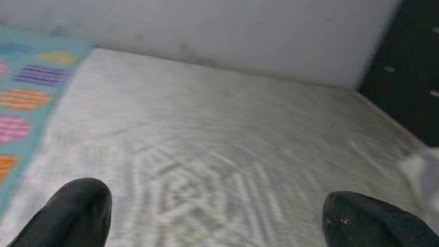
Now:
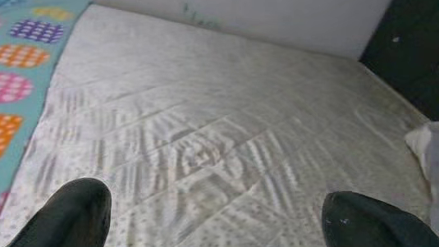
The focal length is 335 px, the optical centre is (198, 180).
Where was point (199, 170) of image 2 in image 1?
[183, 203]
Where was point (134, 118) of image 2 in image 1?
[123, 154]
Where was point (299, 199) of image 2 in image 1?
[282, 231]
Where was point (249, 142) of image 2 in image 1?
[235, 174]
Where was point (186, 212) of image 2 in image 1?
[165, 246]
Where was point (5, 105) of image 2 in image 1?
[1, 145]
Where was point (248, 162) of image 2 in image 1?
[232, 195]
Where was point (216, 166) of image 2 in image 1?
[200, 200]
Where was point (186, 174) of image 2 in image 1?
[169, 208]
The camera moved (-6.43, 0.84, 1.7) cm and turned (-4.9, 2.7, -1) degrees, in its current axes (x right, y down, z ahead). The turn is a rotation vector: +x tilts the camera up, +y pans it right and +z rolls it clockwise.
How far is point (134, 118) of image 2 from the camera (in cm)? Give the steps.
Match in image 1: (123, 154)
Lens distortion: small
Without the rotation = (123, 154) rotated by (4.9, -2.7, 1) degrees = (106, 123)
Disparity in x = 106 − 134 = -28 px
Pixels from centre = 106 − 198 = -92 px
Depth = (focal length × move right − pixels from centre × move ahead) ÷ disparity = (335 × (-6.43) − (-92) × 1.7) ÷ (-28) = (-2154.05 − (-156.4)) ÷ (-28) = -1997.65 ÷ (-28) = 71.3 cm
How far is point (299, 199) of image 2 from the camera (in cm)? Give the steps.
Match in image 1: (282, 231)
Lens distortion: small
Without the rotation = (282, 231) rotated by (4.9, -2.7, 1) degrees = (264, 203)
Disparity in x = 264 − 299 = -35 px
Pixels from centre = 264 − 198 = 66 px
Depth = (focal length × move right − pixels from centre × move ahead) ÷ disparity = (335 × (-6.43) − 66 × 1.7) ÷ (-35) = (-2154.05 − 112.2) ÷ (-35) = -2266.25 ÷ (-35) = 64.8 cm
